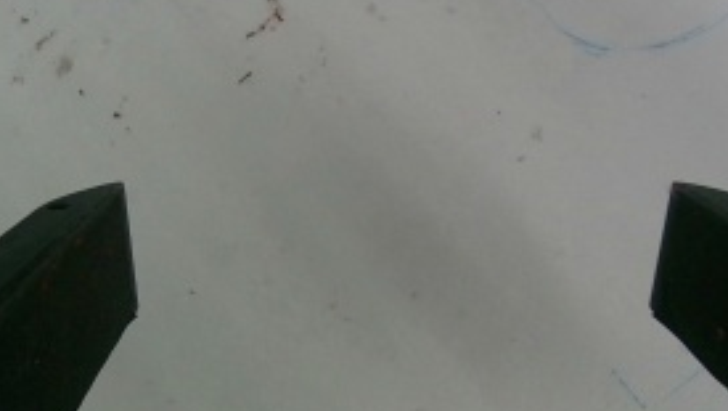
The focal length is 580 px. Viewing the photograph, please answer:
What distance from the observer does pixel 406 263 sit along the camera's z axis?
0.170 meters

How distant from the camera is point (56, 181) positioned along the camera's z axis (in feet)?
0.571

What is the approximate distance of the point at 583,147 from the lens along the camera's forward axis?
6.48 inches

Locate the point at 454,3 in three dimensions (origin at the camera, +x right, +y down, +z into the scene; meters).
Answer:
(0.026, -0.058, 0.163)

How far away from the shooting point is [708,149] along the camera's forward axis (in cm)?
16.3

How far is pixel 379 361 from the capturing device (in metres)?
0.173

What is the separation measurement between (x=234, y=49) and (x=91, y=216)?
9.9cm

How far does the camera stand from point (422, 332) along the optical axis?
172 millimetres

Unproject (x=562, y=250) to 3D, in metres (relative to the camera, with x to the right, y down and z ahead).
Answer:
(0.056, 0.013, 0.167)

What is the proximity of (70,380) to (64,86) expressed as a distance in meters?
0.125

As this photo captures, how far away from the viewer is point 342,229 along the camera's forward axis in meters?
0.170

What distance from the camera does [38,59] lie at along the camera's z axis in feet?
0.561

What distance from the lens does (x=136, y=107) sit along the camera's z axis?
17.1cm

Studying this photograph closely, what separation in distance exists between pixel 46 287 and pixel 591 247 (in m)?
0.142

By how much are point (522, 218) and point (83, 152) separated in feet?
0.437

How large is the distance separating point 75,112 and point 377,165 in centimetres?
9.4

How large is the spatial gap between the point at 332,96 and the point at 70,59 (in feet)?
0.269

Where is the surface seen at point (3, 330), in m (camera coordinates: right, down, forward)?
(-0.038, 0.013, 0.060)
